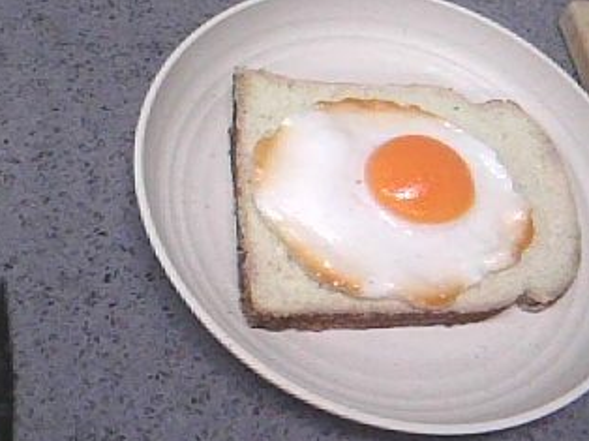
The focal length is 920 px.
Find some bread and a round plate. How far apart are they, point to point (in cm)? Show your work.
Bread: pixel (278, 291), depth ≈ 31.1 cm
Round plate: pixel (503, 370), depth ≈ 32.7 cm
Difference in the image plane ≈ 8.5 cm
Depth difference = 32.7 − 31.1 = 1.6 cm
Distance = √(difference in the image plane² + depth difference²) = √(8.5² + 1.6²) = 8.6 cm
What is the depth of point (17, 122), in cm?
35.0
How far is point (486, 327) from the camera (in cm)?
33.8
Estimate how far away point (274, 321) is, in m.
0.308
